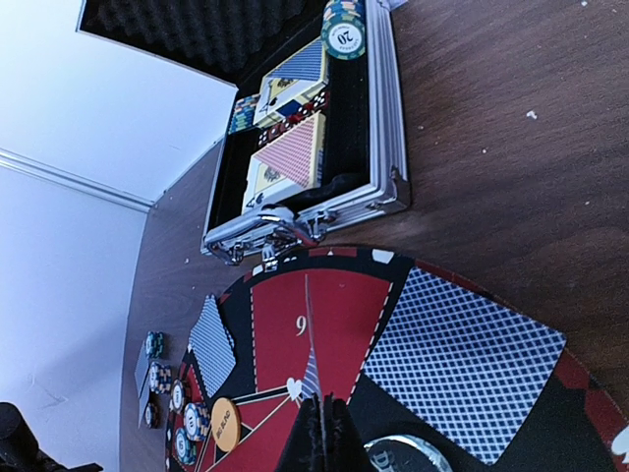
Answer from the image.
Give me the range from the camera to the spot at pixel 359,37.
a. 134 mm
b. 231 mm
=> b.
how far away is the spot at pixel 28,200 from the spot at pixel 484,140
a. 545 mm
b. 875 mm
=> b.
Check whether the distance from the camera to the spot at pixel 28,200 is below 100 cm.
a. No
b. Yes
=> b.
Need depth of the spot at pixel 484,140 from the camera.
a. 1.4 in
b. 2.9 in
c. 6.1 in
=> c.
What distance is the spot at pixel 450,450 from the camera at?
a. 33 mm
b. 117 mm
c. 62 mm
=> b.
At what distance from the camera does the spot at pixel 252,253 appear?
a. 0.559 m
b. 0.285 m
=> b.
